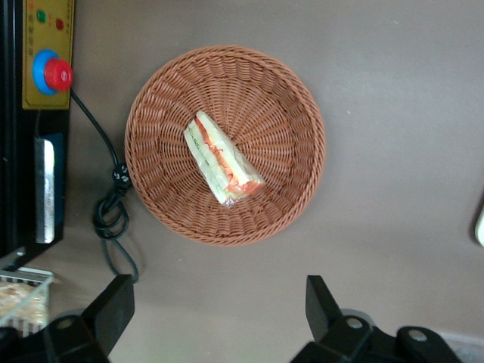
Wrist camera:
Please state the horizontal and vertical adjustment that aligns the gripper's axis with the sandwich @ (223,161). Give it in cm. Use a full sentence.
In the gripper's frame, pointing the fingers straight at the sandwich @ (223,161) calls for a shift of 1.3 cm left and 4.6 cm up.
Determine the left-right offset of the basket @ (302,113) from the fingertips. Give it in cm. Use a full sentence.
The lateral move that lines the hand up with the basket @ (302,113) is 9.7 cm right.
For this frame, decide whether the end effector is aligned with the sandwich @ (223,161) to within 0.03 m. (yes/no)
no
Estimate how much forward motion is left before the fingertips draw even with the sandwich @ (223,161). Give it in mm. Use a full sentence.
Along the gripper's pointing direction, the sandwich @ (223,161) lies ahead of the fingertips by 231 mm.
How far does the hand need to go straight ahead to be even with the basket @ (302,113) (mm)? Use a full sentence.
The forward offset of the basket @ (302,113) from the gripper's fingertips along the gripper's pointing direction is 280 mm.
